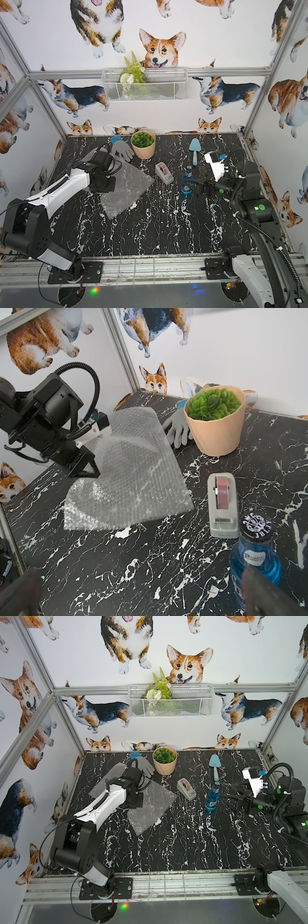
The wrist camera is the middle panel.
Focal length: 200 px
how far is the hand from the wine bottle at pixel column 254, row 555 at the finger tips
152 mm

